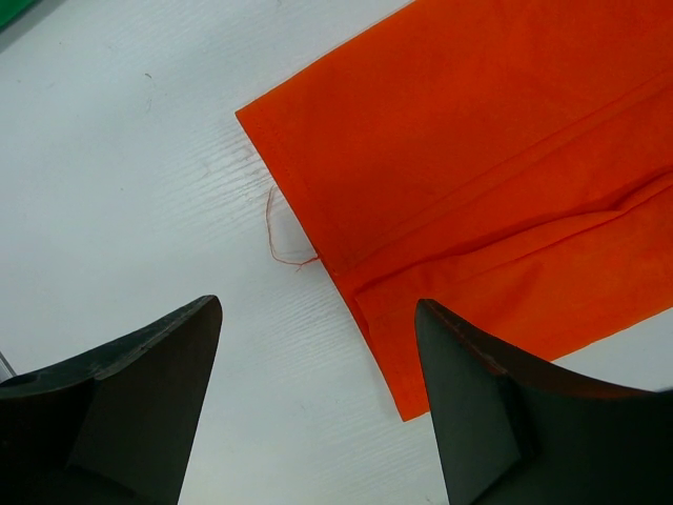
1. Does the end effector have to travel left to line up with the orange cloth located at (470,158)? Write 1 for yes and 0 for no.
0
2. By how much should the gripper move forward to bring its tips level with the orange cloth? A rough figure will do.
Approx. 13 centimetres.
